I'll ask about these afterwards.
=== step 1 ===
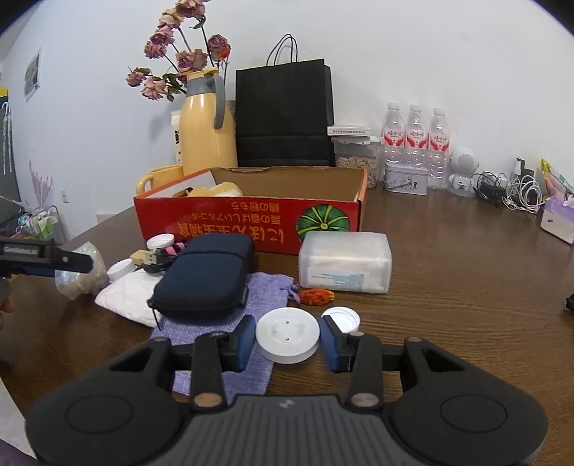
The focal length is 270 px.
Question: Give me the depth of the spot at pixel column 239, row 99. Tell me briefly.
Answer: Roughly 614 mm.

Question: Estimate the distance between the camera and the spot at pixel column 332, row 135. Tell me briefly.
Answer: It's 547 mm away.

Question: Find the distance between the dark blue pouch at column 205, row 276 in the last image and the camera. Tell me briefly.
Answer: I'd say 200 mm.

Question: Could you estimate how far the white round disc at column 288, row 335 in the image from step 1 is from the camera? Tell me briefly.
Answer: That's 129 mm.

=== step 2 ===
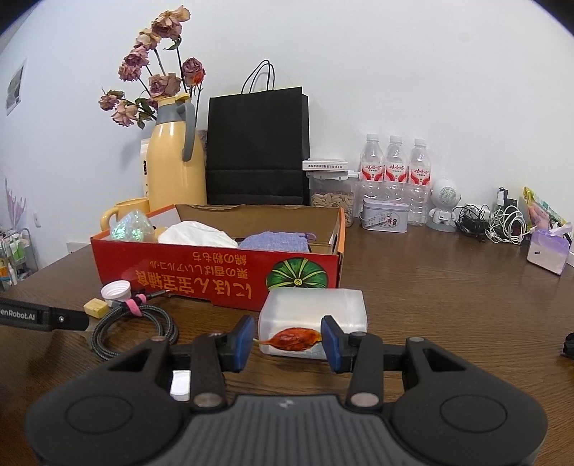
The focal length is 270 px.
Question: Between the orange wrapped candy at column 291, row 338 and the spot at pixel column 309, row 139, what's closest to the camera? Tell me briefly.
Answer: The orange wrapped candy at column 291, row 338, I think.

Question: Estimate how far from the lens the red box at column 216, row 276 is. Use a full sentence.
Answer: The camera is 265 mm from the red box at column 216, row 276.

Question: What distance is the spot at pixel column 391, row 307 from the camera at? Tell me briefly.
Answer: I'd say 279 mm.

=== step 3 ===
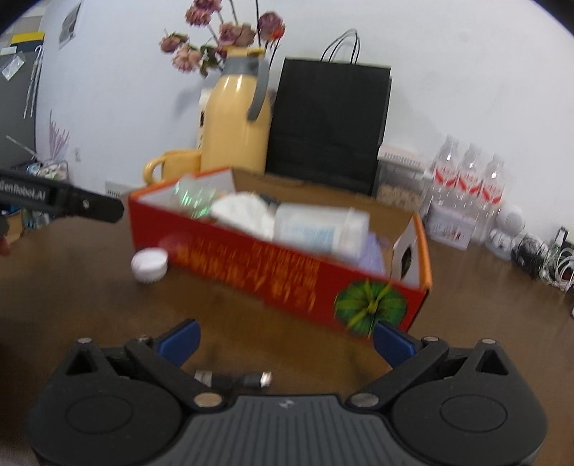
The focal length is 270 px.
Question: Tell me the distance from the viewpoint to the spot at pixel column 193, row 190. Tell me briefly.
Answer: I'd say 277 mm.

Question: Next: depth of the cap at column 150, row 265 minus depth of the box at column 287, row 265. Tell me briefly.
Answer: 34 mm farther.

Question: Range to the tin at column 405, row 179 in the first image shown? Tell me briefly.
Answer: Roughly 559 mm.

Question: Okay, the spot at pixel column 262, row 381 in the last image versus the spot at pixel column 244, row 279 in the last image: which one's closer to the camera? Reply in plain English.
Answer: Going with the spot at pixel column 262, row 381 in the last image.

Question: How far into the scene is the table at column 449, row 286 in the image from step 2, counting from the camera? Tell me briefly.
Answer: It's 319 mm away.

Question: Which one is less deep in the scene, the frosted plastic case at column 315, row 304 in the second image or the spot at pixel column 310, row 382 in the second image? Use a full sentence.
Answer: The spot at pixel column 310, row 382 in the second image is closer.

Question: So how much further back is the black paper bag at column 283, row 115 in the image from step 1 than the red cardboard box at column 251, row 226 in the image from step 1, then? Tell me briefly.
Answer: 290 mm, approximately.

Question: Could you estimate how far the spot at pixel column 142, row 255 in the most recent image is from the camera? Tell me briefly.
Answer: Around 264 mm.

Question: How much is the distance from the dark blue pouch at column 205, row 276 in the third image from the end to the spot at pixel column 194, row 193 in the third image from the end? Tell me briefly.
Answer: That's roughly 271 mm.

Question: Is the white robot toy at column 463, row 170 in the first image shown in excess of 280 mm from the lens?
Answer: yes

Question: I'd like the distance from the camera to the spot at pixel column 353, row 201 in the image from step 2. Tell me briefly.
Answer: It's 571 mm away.

